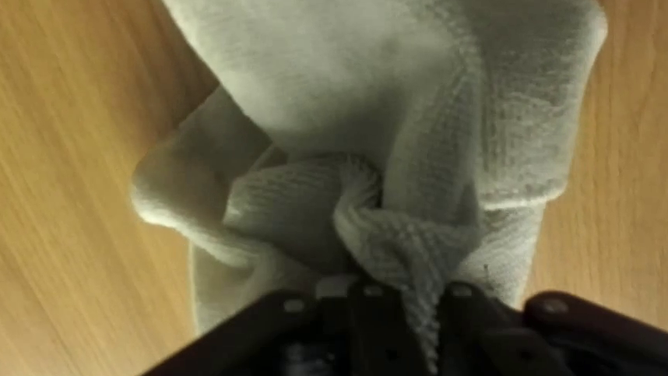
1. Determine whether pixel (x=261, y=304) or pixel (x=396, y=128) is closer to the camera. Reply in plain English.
Comparing pixel (x=261, y=304) and pixel (x=396, y=128), the smaller distance from the camera belongs to pixel (x=261, y=304).
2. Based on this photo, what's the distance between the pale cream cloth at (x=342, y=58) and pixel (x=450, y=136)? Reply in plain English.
The distance of the pale cream cloth at (x=342, y=58) from pixel (x=450, y=136) is about 35 mm.
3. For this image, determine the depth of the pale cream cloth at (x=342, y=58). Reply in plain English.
The image puts the pale cream cloth at (x=342, y=58) at a depth of 152 mm.
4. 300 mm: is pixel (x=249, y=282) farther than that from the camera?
no
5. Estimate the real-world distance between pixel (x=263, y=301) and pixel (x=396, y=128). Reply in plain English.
The direct distance between pixel (x=263, y=301) and pixel (x=396, y=128) works out to 58 mm.
